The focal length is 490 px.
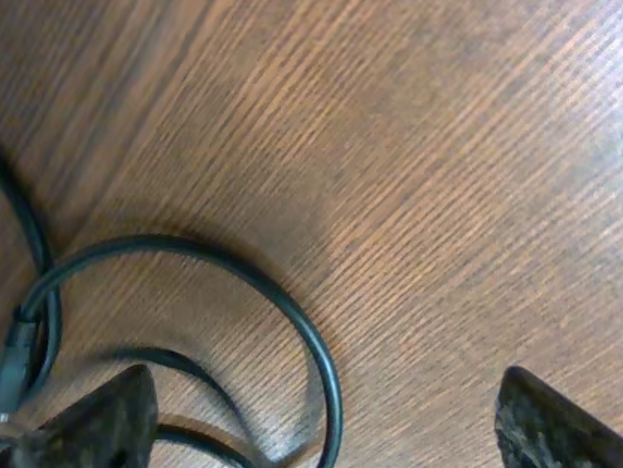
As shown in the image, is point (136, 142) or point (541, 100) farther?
point (136, 142)

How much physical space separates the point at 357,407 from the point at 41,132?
14.2cm

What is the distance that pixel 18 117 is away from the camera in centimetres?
15.5

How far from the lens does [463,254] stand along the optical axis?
0.14 meters

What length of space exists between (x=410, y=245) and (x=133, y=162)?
0.295 ft

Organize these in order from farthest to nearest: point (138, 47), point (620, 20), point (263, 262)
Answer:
point (263, 262), point (138, 47), point (620, 20)

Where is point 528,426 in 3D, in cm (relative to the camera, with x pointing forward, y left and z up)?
(7.8, -3.5, -3.1)

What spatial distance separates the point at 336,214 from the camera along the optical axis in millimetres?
148

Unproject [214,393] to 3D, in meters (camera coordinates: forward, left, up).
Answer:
(0.186, 0.037, -0.061)

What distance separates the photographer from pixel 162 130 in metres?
0.15

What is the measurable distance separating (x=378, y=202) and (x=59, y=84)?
103mm

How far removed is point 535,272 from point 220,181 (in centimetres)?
9.9

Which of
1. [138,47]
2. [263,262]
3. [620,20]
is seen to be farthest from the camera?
[263,262]

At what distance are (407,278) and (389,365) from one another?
0.03 metres

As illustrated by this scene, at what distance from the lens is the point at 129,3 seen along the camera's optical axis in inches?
5.28

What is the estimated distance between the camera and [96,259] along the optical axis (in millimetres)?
169

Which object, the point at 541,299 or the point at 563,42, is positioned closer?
the point at 563,42

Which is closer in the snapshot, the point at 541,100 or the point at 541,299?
the point at 541,100

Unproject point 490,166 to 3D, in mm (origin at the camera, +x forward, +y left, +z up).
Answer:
(133, -50, 19)

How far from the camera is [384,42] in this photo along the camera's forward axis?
0.413ft

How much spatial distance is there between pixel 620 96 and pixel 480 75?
0.04 meters

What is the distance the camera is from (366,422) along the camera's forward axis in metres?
0.18

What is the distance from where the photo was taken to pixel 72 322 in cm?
18.5
